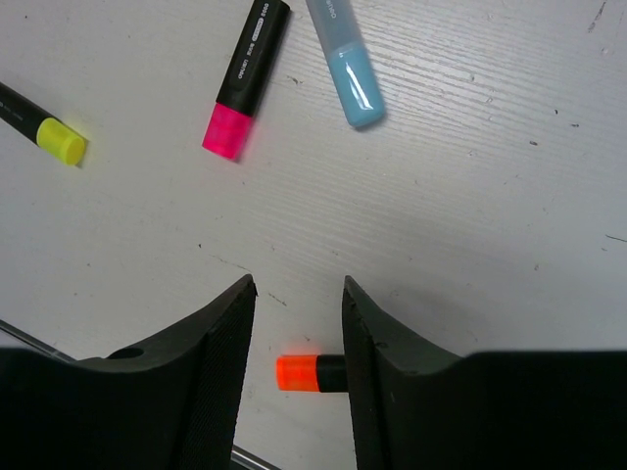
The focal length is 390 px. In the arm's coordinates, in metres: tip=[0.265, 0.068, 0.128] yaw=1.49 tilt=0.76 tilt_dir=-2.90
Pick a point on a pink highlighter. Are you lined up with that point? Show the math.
Pink highlighter: pixel (249, 70)
Going straight down, the gripper lands at: (355, 237)
Error right in the image ~ -0.069 m
Error up in the image ~ 0.107 m
Image right, in the arm's axes = (cos(yaw), sin(yaw)) = (cos(1.49), sin(1.49)) = (0.081, 0.997)
Image up, in the arm's axes = (-sin(yaw), cos(yaw)) = (-0.997, 0.081)
Move = error right * image right + error up * image up = -0.069 * (0.081, 0.997) + 0.107 * (-0.997, 0.081) = (-0.112, -0.060) m
New position = tip + move = (0.265, 0.068) + (-0.112, -0.060) = (0.153, 0.008) m
Length of the move = sqrt((-0.112)**2 + (-0.060)**2) = 0.127 m
Lined up (within 0.02 m)? 0.127 >= 0.02, so no
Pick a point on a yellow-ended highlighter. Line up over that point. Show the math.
Yellow-ended highlighter: pixel (37, 124)
Going straight down, the gripper lands at: (355, 237)
Error right in the image ~ -0.253 m
Error up in the image ~ 0.079 m
Image right, in the arm's axes = (cos(yaw), sin(yaw)) = (cos(1.49), sin(1.49)) = (0.081, 0.997)
Image up, in the arm's axes = (-sin(yaw), cos(yaw)) = (-0.997, 0.081)
Move = error right * image right + error up * image up = -0.253 * (0.081, 0.997) + 0.079 * (-0.997, 0.081) = (-0.099, -0.246) m
New position = tip + move = (0.265, 0.068) + (-0.099, -0.246) = (0.166, -0.178) m
Length of the move = sqrt((-0.099)**2 + (-0.246)**2) = 0.265 m
Lined up already (within 0.02 m)? 0.265 >= 0.02, so no
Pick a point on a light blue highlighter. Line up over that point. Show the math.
Light blue highlighter: pixel (345, 51)
Going straight down, the gripper lands at: (355, 237)
Error right in the image ~ -0.005 m
Error up in the image ~ 0.114 m
Image right, in the arm's axes = (cos(yaw), sin(yaw)) = (cos(1.49), sin(1.49)) = (0.081, 0.997)
Image up, in the arm's axes = (-sin(yaw), cos(yaw)) = (-0.997, 0.081)
Move = error right * image right + error up * image up = -0.005 * (0.081, 0.997) + 0.114 * (-0.997, 0.081) = (-0.114, 0.004) m
New position = tip + move = (0.265, 0.068) + (-0.114, 0.004) = (0.151, 0.072) m
Length of the move = sqrt((-0.114)**2 + 0.004**2) = 0.114 m
Lined up already (within 0.02 m)? 0.114 >= 0.02, so no
